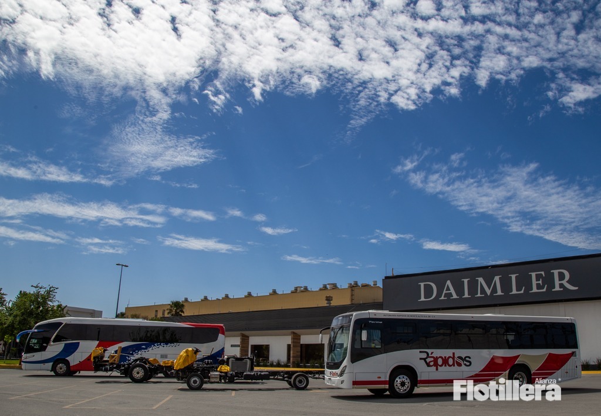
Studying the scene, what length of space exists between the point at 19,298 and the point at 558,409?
4001 centimetres

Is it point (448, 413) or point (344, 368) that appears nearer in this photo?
point (448, 413)

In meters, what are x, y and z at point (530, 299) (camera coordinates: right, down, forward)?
(14.12, 5.61, 30.92)

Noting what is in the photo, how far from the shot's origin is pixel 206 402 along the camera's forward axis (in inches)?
586

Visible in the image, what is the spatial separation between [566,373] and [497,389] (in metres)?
3.01

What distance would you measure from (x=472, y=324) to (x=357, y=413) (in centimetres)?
756

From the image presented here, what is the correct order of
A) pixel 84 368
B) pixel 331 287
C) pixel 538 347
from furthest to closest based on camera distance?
pixel 331 287, pixel 84 368, pixel 538 347

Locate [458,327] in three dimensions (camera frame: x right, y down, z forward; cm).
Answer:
(571, 431, 1816)

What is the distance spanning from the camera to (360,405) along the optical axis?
14.7 metres

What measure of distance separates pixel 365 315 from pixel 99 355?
15857mm

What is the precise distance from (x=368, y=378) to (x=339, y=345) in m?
1.50

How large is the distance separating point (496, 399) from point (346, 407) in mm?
5959

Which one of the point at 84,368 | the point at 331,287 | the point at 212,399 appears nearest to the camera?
the point at 212,399

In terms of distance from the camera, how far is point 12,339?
135 feet

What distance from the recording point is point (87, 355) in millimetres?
27750

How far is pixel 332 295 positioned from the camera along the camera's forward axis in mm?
61094

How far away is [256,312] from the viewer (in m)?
45.2

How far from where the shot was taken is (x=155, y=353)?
95.3 feet

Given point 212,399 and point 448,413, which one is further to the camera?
point 212,399

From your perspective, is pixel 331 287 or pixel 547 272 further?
pixel 331 287

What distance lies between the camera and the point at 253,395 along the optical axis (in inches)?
686

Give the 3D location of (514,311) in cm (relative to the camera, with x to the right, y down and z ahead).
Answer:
(1355, 656, 3188)

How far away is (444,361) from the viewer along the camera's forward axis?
17516 mm
